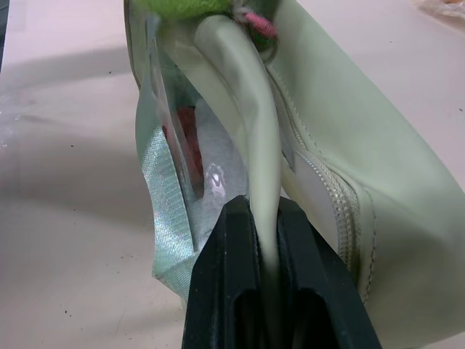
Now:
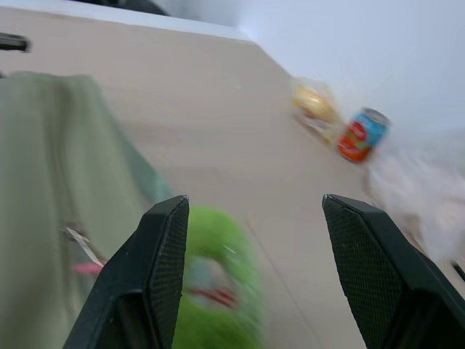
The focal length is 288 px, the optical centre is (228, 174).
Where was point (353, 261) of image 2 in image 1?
on the gripper
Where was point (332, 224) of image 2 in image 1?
on the gripper
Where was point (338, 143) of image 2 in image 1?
out of view
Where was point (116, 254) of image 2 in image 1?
on the gripper
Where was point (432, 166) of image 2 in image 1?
out of view
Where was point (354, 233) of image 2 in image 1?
on the gripper
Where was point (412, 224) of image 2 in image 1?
out of view
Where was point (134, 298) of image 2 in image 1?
on the gripper
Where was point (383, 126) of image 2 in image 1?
out of view
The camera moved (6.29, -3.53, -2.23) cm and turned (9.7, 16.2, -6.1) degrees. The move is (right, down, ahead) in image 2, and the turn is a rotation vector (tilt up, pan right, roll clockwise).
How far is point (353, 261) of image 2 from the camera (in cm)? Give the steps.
In image 1: it moves with the camera, so can't triangulate
Estimated depth: about 7.8 cm
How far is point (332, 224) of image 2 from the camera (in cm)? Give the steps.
In image 1: it moves with the camera, so can't triangulate
Estimated depth: about 9.6 cm
